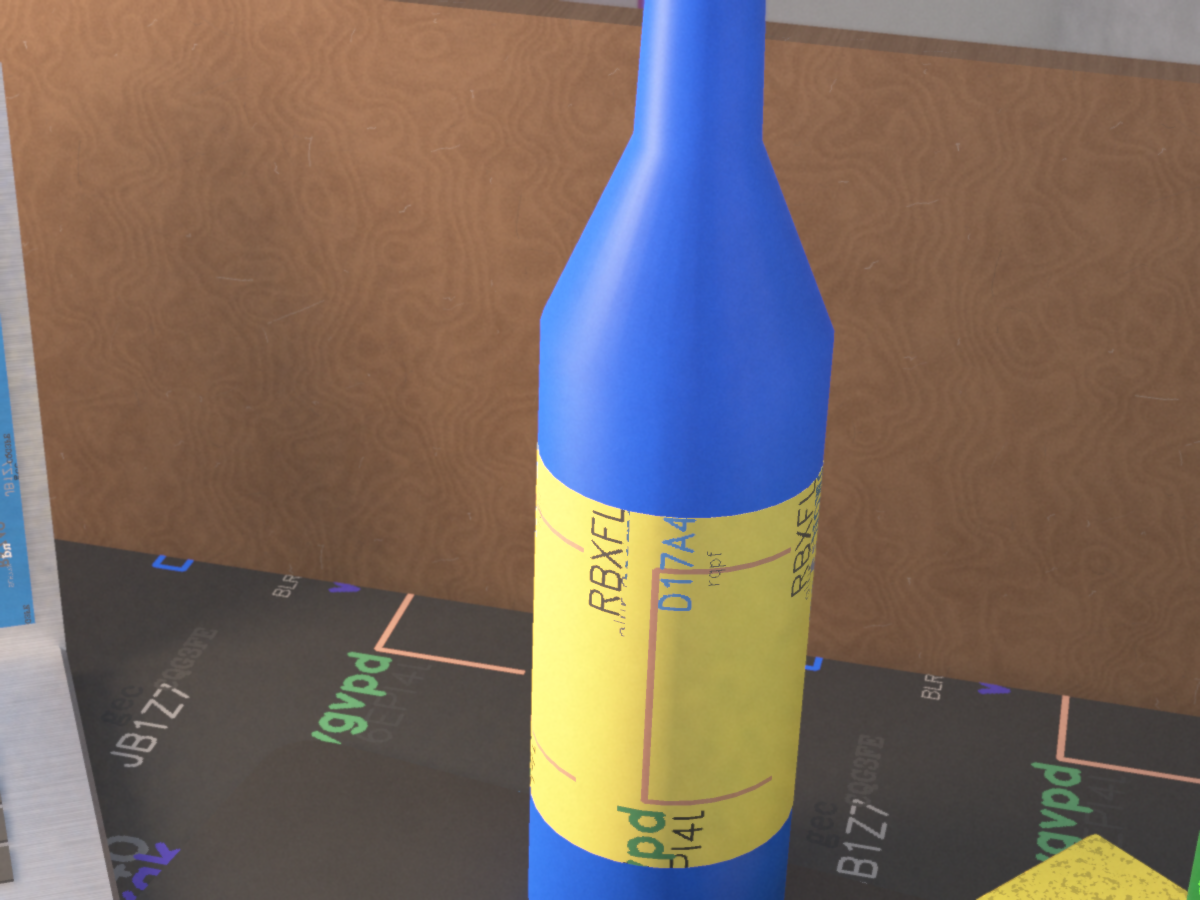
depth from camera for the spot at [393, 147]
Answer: Roughly 76.9 centimetres.
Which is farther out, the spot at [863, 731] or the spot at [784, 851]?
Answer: The spot at [863, 731].
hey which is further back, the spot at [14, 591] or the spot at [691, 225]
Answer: The spot at [14, 591].
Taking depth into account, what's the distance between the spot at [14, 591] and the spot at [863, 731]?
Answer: Roughly 28.7 centimetres.
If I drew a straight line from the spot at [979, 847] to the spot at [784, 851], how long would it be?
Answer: Roughly 8.5 centimetres.
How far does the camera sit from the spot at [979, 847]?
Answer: Roughly 69.2 centimetres.
